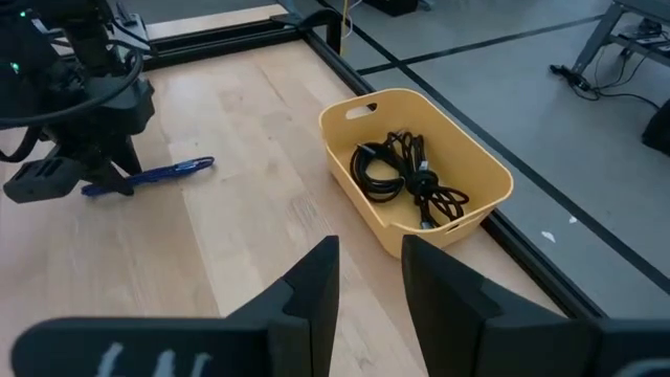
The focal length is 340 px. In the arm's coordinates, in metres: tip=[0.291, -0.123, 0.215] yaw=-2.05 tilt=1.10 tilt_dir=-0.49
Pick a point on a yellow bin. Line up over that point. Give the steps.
Yellow bin: pixel (471, 172)
Spot straight below the gripper: below the image
Gap right in the image ≈ 0.144 m
Gap up in the image ≈ 0.210 m
Image right, in the arm's axes = (cos(yaw), sin(yaw)) = (cos(-2.05), sin(-2.05)) = (-0.461, -0.887)
Image up, in the arm's axes = (-sin(yaw), cos(yaw)) = (0.887, -0.461)
Move = gap right · image right + gap up · image up = 0.144 · (-0.461, -0.887) + 0.210 · (0.887, -0.461) = (0.120, -0.225) m
Goal = tip + move = (0.291, -0.123) + (0.120, -0.225) = (0.411, -0.348) m
Length of the move = √(0.120² + (-0.225)²) = 0.255 m
Already lined up (within 0.02 m)? 0.255 ≥ 0.02, so no
